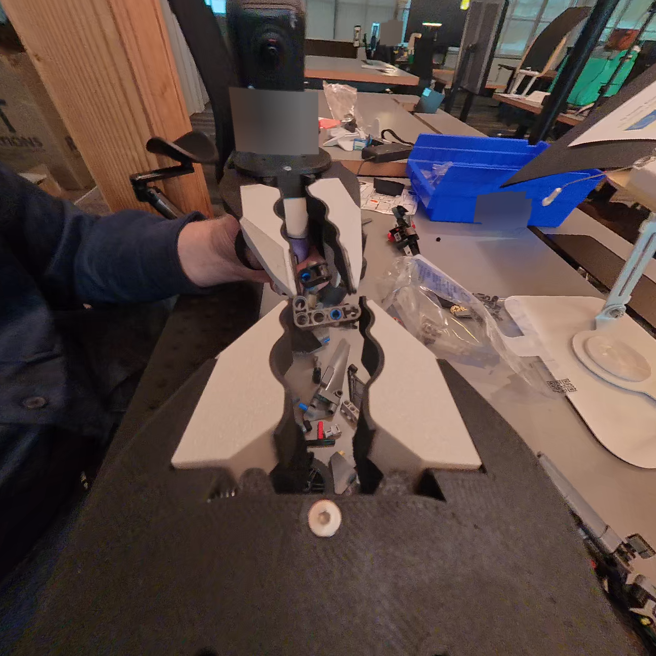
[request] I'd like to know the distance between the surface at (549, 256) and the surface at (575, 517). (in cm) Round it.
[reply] 45 cm
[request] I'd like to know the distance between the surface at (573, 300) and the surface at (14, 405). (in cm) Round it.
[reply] 63 cm
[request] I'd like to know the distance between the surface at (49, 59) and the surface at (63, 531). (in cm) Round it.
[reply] 68 cm
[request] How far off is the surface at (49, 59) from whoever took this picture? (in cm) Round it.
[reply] 44 cm
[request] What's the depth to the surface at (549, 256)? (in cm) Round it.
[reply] 48 cm
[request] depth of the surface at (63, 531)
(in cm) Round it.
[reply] 27 cm
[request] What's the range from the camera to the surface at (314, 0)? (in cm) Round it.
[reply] 492 cm
